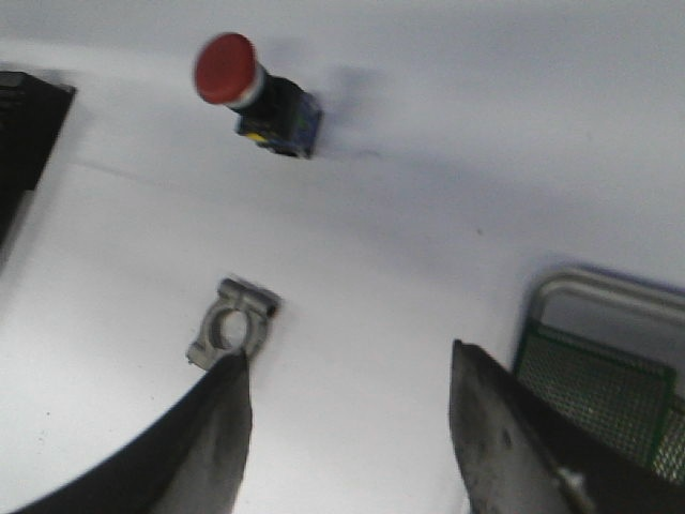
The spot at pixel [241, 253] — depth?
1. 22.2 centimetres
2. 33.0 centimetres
2
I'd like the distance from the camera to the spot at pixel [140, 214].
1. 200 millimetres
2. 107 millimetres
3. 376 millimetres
3
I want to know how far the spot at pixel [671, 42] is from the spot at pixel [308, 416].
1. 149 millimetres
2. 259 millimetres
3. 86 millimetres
2
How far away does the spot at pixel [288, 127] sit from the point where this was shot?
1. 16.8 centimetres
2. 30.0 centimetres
2
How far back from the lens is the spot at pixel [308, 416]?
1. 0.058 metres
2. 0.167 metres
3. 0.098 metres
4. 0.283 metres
4
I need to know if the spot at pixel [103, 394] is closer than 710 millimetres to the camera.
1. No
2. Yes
2
